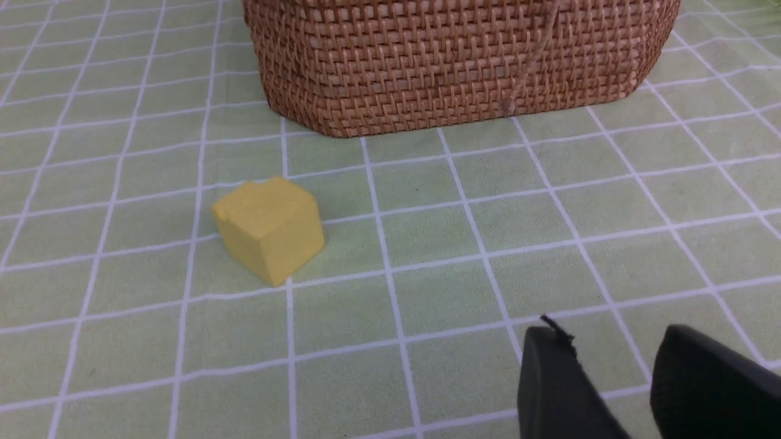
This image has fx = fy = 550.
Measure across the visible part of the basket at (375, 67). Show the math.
True size ≈ 24.4 cm
Opposite edges: (259, 68), (650, 68)
Size in the image = 650 − 259 = 391 px
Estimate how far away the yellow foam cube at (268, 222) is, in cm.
26.1
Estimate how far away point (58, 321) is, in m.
0.256
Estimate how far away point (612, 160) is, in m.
0.313
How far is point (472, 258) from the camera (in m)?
0.269
